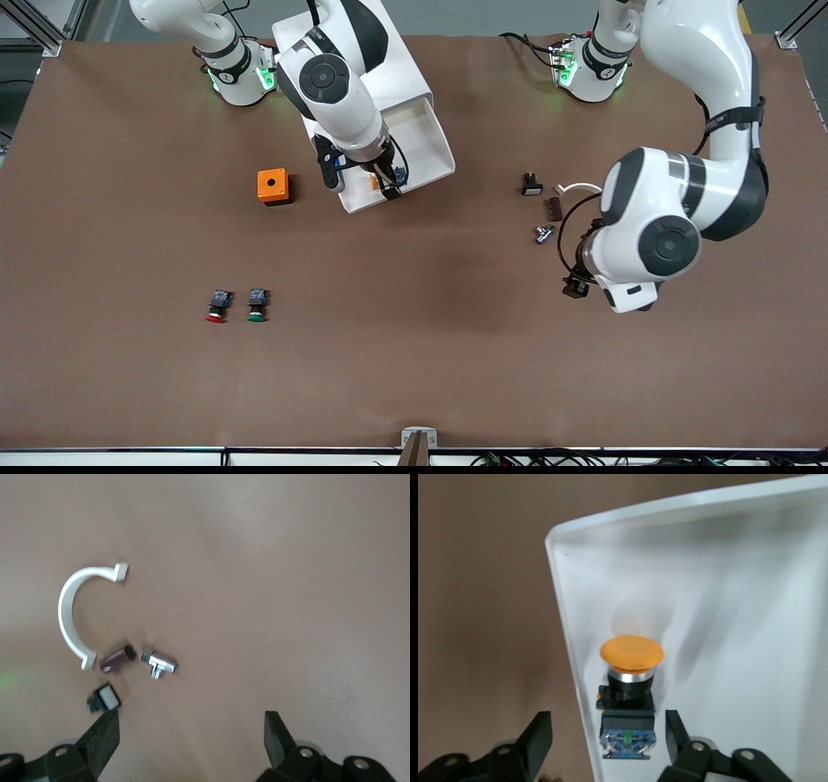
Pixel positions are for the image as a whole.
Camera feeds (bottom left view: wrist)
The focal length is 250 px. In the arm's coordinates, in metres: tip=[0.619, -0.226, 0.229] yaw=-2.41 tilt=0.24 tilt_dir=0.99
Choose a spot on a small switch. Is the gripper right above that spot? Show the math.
Small switch: pixel (105, 698)
Where the gripper would land: (234, 649)
Offset right in the picture ≈ -0.224 m
Offset up in the picture ≈ -0.094 m
Picture right, in the arm's axes = (cos(yaw), sin(yaw)) = (cos(-2.41), sin(-2.41)) = (-0.744, -0.668)
Picture up, in the arm's axes = (-sin(yaw), cos(yaw)) = (0.668, -0.744)
Move = offset right · picture right + offset up · picture up = -0.224 · (-0.744, -0.668) + (-0.094) · (0.668, -0.744) = (0.104, 0.220) m
Goal = tip + move = (0.619, -0.226) + (0.104, 0.220) = (0.723, -0.006) m
Distance to move = √(0.104² + 0.220²) = 0.243 m
Lined up (within 0.02 m)? 0.243 ≥ 0.02, so no
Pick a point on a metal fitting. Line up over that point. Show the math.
Metal fitting: pixel (159, 664)
Where the gripper would land: (234, 649)
Offset right in the picture ≈ -0.121 m
Offset up in the picture ≈ -0.027 m
Picture right, in the arm's axes = (cos(yaw), sin(yaw)) = (cos(-2.41), sin(-2.41)) = (-0.744, -0.668)
Picture up, in the arm's axes = (-sin(yaw), cos(yaw)) = (0.668, -0.744)
Move = offset right · picture right + offset up · picture up = -0.121 · (-0.744, -0.668) + (-0.027) · (0.668, -0.744) = (0.072, 0.101) m
Goal = tip + move = (0.619, -0.226) + (0.072, 0.101) = (0.691, -0.125) m
Distance to move = √(0.072² + 0.101²) = 0.124 m
Lined up to begin with (within 0.02 m)? 0.124 ≥ 0.02, so no
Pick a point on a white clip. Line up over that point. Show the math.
White clip: pixel (71, 612)
Where the gripper would land: (234, 649)
Offset right in the picture ≈ -0.297 m
Offset up in the picture ≈ 0.057 m
Picture right, in the arm's axes = (cos(yaw), sin(yaw)) = (cos(-2.41), sin(-2.41)) = (-0.744, -0.668)
Picture up, in the arm's axes = (-sin(yaw), cos(yaw)) = (0.668, -0.744)
Move = offset right · picture right + offset up · picture up = -0.297 · (-0.744, -0.668) + 0.057 · (0.668, -0.744) = (0.259, 0.156) m
Goal = tip + move = (0.619, -0.226) + (0.259, 0.156) = (0.878, -0.070) m
Distance to move = √(0.259² + 0.156²) = 0.302 m
Lined up to begin with (within 0.02 m)? 0.302 ≥ 0.02, so no
